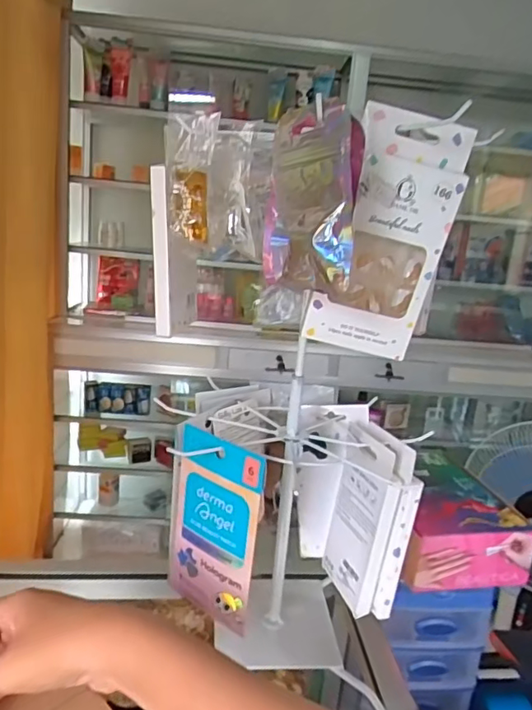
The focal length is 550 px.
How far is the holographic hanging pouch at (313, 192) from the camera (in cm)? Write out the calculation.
Endpoints: (318, 94), (297, 290)
Real span ≈ 10.7 cm
Span in pixels = √((318 − 297)² + (290 − 94)²) = 197 px
Depth = focal length × real span / span in pixels = 550 × 10.7 / 197 = 29.9 cm
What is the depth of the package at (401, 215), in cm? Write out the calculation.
Endpoints: (423, 114), (355, 351)
Real span ≈ 15.1 cm
Span in pixels = √((423 − 355)² + (351 − 114)²) = 247 px
Depth = focal length × real span / span in pixels = 550 × 15.1 / 247 = 33.6 cm
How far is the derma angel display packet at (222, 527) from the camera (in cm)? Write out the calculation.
Endpoints: (185, 423), (240, 632)
Real span ≈ 16.1 cm
Span in pixels = √((240 − 185)² + (632 − 423)²) = 216 px
Depth = focal length × real span / span in pixels = 550 × 16.1 / 216 = 41.0 cm
